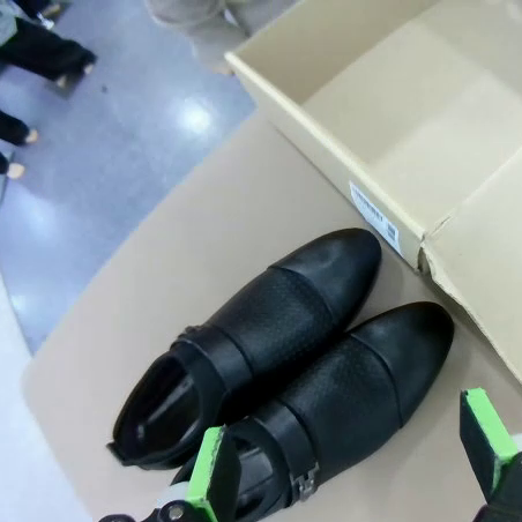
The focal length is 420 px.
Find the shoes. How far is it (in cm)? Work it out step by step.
Pixel: (292, 348)
Edges: (216, 312), (275, 384)
Size in the image = sqrt((275 - 216)^2 + (384 - 312)^2) = 93 px
Physical size ≈ 7.3 cm
Depth = focal length * physical size / size in the image = 420 * 7.3 / 93 = 33.0 cm
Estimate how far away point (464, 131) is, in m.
0.358
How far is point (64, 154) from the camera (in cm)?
177.6
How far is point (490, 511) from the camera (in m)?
0.077
